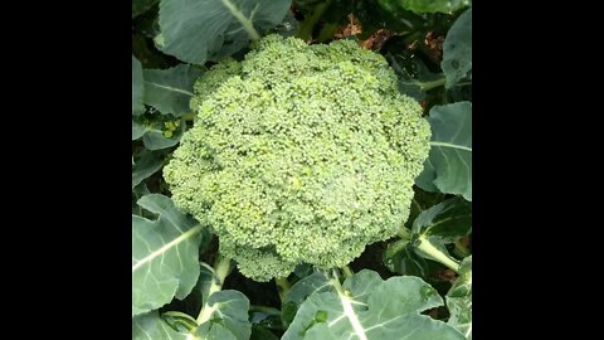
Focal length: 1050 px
Across, is the broccoli crown bigger than 20 centimetres?
Answer:
no
Between the plant stem at (215, 286) and the large green leaf at (162, 255), what's the distance? Round it. Say it as you would aloud.
Answer:
six centimetres
Tell me the distance between the broccoli crown at (300, 154) and the white leaf midrib at (167, 247). Round it. Say it as you would aloud.
Answer:
twelve centimetres
